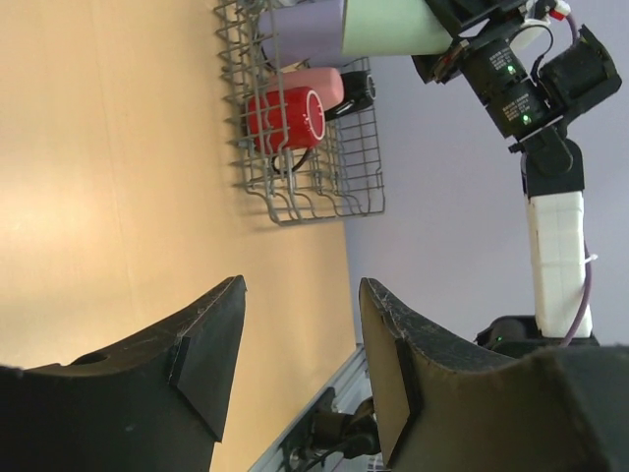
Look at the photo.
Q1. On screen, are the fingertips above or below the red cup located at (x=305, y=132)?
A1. below

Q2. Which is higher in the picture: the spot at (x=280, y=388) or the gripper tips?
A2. the gripper tips

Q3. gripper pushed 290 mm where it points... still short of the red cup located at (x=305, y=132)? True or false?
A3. true

